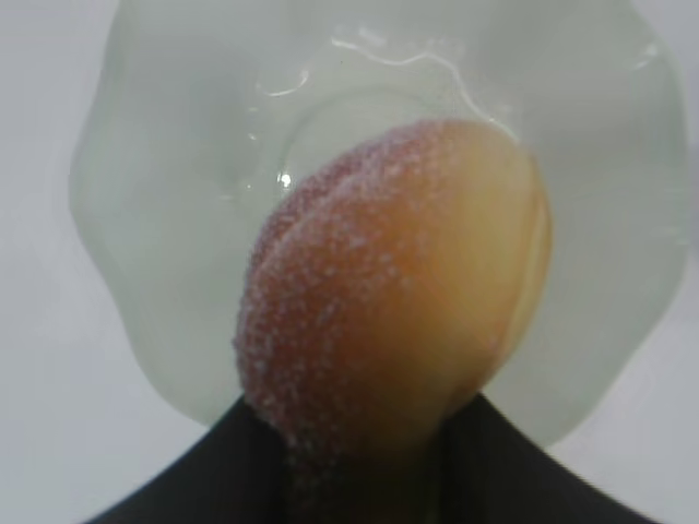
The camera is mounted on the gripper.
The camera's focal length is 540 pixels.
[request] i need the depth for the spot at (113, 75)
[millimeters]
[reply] I'd say 180 mm.
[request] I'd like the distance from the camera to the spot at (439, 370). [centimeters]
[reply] Somewhere near 8.2 cm.
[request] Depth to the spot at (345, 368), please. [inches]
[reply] 3.1 in, roughly.
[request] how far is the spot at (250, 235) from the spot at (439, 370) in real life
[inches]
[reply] It's about 6.2 in.
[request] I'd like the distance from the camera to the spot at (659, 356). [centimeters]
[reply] Looks like 24.7 cm.
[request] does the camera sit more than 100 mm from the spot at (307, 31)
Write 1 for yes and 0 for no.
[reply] 1
